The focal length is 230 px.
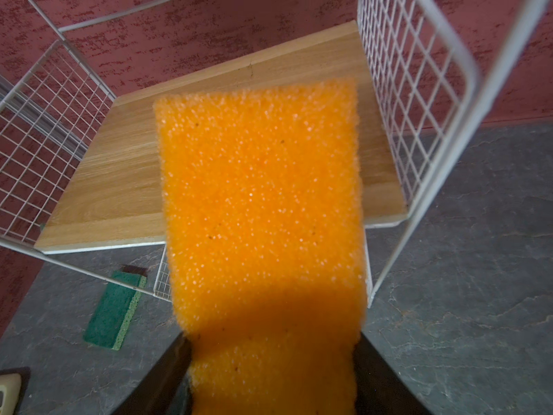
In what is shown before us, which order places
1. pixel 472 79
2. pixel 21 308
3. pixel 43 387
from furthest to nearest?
1. pixel 21 308
2. pixel 43 387
3. pixel 472 79

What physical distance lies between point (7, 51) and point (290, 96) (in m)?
0.69

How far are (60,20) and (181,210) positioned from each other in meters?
0.52

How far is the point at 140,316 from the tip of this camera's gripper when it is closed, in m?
0.41

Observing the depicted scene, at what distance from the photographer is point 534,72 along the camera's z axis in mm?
354

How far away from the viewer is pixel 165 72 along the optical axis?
0.42 meters

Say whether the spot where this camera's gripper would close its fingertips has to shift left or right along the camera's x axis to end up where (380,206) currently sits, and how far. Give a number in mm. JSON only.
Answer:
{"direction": "right", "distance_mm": 60}

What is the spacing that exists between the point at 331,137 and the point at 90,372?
532mm

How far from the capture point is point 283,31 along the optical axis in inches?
13.48

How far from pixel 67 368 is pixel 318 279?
0.55m

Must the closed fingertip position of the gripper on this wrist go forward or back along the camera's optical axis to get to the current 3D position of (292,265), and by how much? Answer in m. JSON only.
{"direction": "back", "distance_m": 0.018}

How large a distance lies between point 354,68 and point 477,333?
0.32 m

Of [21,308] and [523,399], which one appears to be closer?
[523,399]

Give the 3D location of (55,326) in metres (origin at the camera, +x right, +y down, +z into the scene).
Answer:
(-0.432, 0.217, 0.441)

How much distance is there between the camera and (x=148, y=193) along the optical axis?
0.19m

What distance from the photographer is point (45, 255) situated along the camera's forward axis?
0.20 m

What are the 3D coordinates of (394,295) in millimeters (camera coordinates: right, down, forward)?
(162, 113, 333)

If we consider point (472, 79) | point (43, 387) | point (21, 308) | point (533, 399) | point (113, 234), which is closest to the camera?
point (472, 79)

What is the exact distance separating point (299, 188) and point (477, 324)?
13.87 inches

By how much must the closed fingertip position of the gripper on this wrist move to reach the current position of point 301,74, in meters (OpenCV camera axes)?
(0.026, -0.156, 0.106)

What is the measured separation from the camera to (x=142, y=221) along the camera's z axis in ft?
0.57

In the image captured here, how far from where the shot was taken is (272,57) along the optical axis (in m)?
0.23

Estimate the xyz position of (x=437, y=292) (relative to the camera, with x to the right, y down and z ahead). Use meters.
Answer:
(0.214, 0.105, 0.323)

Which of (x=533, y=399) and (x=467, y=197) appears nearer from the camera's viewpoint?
(x=533, y=399)

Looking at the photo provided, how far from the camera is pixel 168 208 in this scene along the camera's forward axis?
0.08m

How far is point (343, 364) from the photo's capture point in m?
0.08

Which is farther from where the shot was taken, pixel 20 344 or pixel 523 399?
pixel 20 344
